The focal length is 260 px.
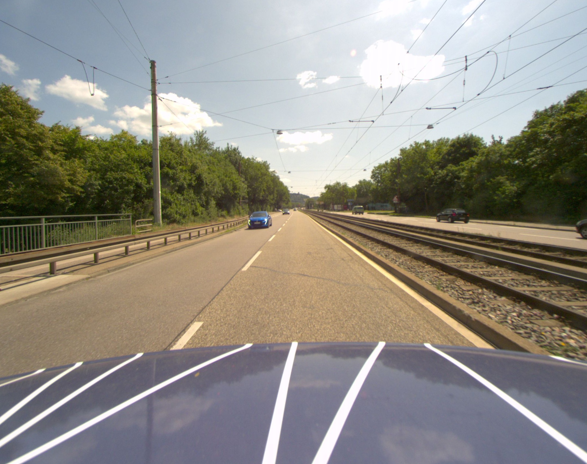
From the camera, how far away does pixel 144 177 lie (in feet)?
63.4

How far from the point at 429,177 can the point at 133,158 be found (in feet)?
145

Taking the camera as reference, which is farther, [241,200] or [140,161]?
[241,200]

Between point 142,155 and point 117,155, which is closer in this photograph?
point 117,155

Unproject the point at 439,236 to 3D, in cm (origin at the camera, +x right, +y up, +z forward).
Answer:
(794, -24, 1406)

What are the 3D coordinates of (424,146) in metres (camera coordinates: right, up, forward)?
(25.24, 16.47, 48.38)

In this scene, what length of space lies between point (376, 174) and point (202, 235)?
66477 mm

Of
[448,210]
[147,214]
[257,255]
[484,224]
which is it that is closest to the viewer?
[257,255]

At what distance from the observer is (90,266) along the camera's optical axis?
25.8 ft

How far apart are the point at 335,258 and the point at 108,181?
51.8 feet

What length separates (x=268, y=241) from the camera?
13548 millimetres

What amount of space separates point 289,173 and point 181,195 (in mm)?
26344

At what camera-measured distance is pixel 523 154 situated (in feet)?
89.1

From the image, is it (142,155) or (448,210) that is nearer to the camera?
(142,155)

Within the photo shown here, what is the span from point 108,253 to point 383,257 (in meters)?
8.44

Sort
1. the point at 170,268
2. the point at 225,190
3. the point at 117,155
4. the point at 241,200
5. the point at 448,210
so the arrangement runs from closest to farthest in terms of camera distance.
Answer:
the point at 170,268
the point at 117,155
the point at 225,190
the point at 448,210
the point at 241,200

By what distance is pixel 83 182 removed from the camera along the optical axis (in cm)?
1308

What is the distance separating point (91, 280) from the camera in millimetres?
6485

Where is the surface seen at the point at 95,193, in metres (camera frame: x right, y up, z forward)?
(-11.49, 2.26, 14.90)

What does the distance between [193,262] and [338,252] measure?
5.30m

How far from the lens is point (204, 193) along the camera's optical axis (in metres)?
28.2

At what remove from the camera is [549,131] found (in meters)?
22.8

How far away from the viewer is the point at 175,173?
21.6m
